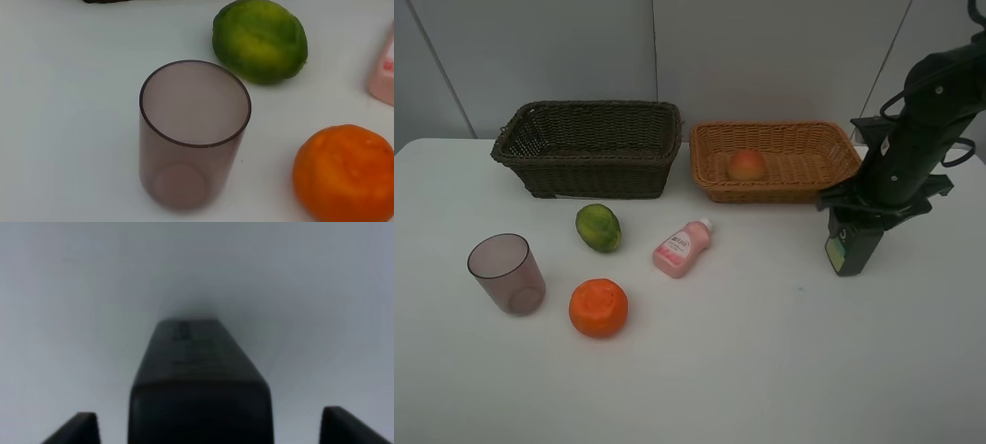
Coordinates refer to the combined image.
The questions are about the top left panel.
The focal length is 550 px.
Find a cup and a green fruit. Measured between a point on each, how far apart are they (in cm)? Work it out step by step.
Cup: at (191, 135), depth ~ 36.2 cm
Green fruit: at (261, 39), depth ~ 43.2 cm
Offset across the image ~ 9.5 cm
Depth offset = 43.2 - 36.2 = 7.0 cm
Total distance = sqrt(offset across the image**2 + depth offset**2) = sqrt(9.5**2 + 7.0**2) = 11.8 cm
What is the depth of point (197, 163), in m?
0.324
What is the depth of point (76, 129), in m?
0.430
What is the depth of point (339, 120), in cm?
44.4
